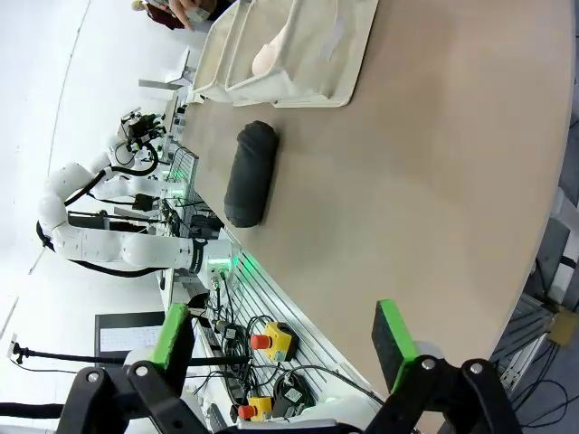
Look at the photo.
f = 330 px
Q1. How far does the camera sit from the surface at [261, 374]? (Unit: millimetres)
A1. Around 894 mm.

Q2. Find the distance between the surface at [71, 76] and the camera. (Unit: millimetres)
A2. Around 3316 mm.

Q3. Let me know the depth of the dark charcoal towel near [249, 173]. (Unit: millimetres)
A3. Around 619 mm.

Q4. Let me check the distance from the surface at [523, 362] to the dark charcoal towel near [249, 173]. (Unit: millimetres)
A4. Around 941 mm.

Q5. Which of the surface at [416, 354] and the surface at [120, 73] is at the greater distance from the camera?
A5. The surface at [120, 73].

